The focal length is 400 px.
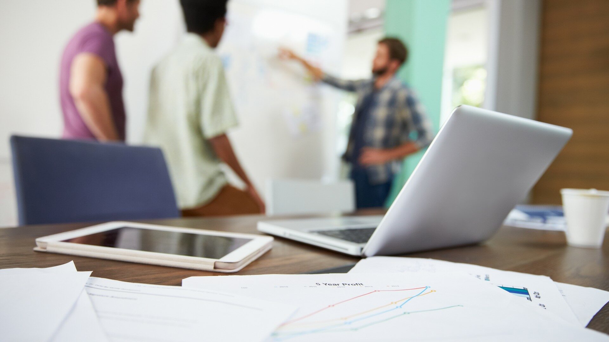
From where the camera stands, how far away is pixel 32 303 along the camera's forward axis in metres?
0.32

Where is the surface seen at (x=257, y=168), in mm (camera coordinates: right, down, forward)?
(-290, -13, 2467)

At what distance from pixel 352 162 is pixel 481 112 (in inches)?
95.0

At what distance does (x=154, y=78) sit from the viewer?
200cm

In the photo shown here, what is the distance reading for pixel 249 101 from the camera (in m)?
2.43

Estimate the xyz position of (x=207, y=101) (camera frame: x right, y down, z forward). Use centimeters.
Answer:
(-51, -37, 212)

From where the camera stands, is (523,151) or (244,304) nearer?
(244,304)

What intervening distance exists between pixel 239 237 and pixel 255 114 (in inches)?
74.7

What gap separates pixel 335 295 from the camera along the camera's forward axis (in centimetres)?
38

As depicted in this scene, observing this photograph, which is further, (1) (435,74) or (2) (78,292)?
(1) (435,74)

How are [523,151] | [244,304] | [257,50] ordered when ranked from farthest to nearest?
1. [257,50]
2. [523,151]
3. [244,304]

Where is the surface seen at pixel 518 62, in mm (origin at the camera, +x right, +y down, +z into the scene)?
(2096, -1063, 3898)

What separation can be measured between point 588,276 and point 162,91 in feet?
6.28

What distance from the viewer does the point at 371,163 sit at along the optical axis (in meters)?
2.81

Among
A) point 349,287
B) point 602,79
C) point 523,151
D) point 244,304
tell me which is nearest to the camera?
point 244,304

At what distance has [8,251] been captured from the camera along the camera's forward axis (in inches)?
21.1

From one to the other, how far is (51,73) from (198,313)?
5.72 ft

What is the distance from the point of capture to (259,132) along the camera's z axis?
2.49 m

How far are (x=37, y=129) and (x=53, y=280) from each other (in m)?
1.55

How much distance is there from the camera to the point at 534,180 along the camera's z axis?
2.45 ft

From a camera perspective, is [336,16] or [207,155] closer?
[207,155]

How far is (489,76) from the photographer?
3930 millimetres

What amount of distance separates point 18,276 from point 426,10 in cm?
324
